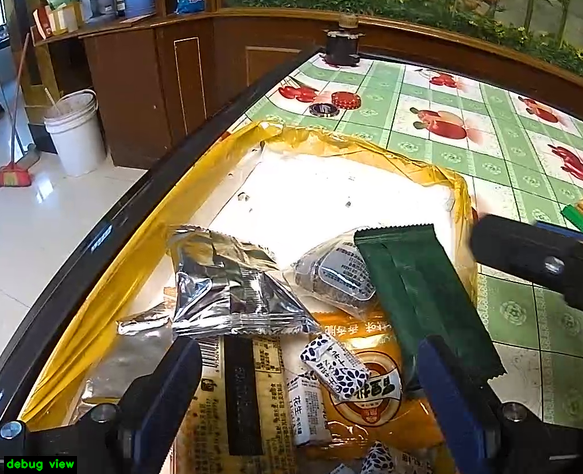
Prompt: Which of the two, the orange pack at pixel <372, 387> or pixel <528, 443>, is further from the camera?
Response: orange pack at pixel <372, 387>

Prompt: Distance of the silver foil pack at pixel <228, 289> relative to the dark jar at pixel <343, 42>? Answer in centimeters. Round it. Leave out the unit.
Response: 54

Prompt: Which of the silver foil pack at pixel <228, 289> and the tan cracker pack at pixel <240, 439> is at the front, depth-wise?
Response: tan cracker pack

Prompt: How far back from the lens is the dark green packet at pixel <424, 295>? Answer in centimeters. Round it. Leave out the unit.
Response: 16

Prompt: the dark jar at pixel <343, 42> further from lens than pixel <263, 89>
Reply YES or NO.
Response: YES.

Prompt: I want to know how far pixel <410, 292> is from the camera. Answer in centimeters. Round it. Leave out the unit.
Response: 16

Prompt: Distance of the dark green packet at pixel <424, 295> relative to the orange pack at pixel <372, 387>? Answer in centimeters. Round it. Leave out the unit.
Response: 5

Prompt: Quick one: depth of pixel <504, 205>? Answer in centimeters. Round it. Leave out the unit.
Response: 29

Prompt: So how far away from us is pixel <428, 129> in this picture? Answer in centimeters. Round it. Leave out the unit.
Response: 40

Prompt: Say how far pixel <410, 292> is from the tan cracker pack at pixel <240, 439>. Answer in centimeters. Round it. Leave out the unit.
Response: 10

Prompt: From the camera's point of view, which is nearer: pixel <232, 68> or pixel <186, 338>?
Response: pixel <186, 338>

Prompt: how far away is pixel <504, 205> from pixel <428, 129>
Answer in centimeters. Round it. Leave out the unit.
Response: 15

